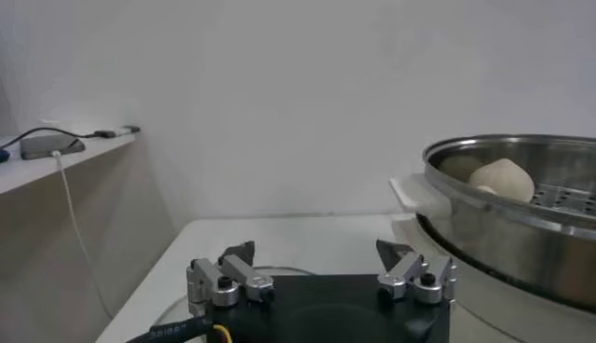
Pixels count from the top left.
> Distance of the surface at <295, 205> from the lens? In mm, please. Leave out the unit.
711
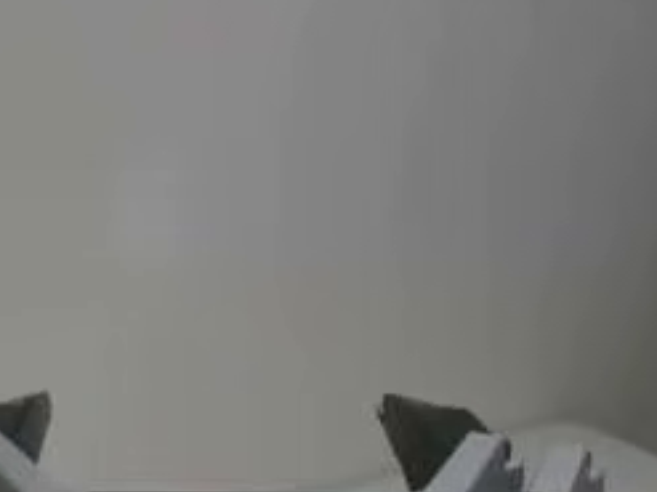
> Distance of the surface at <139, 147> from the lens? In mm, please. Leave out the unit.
578
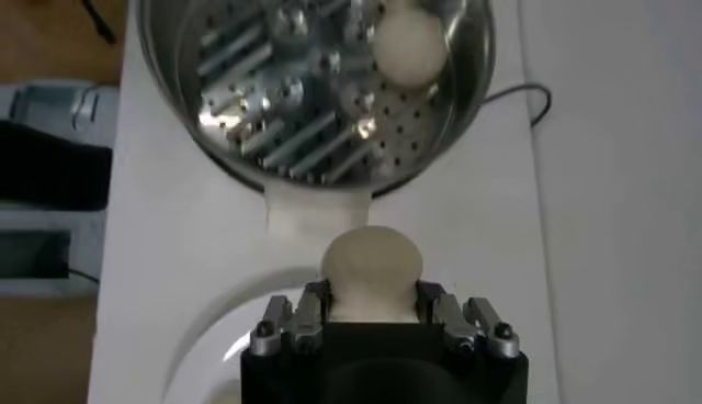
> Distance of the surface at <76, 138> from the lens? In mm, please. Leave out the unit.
946
